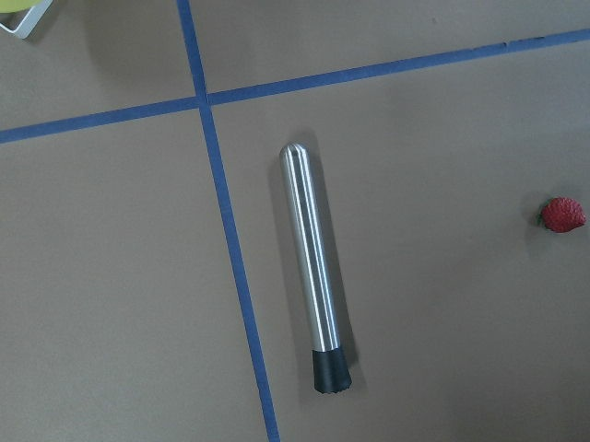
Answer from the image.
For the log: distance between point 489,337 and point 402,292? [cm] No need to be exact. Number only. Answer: 9
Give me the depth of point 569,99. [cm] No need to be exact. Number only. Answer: 38
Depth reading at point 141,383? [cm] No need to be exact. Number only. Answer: 36
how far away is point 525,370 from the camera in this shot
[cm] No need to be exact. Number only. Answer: 39
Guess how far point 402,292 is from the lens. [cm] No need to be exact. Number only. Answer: 38
